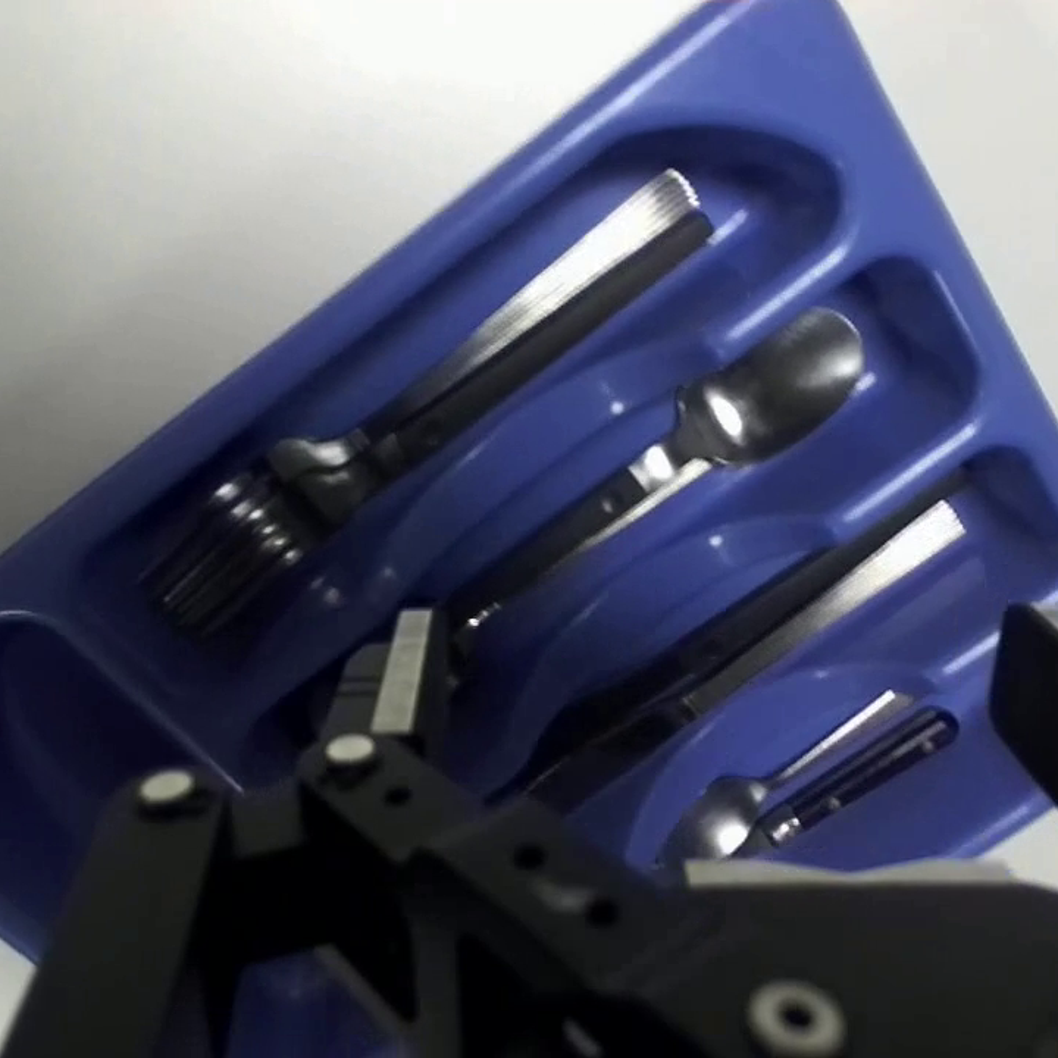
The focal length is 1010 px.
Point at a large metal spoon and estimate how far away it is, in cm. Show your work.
Pixel: (750, 409)
Edges: (512, 553), (860, 342)
Span in pixels = √((860 - 512)² + (553 - 342)²) = 407 px
True span ≈ 12.4 cm
Distance = focal length × true span / span in pixels = 1010 × 12.4 / 407 = 30.8 cm
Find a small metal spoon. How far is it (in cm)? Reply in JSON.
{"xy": [710, 832], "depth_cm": 36.5}
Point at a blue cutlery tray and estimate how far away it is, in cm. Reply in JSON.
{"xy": [38, 695], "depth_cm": 31.7}
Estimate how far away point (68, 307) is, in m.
0.29
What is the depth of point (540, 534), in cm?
32.3
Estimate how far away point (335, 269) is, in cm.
29.4
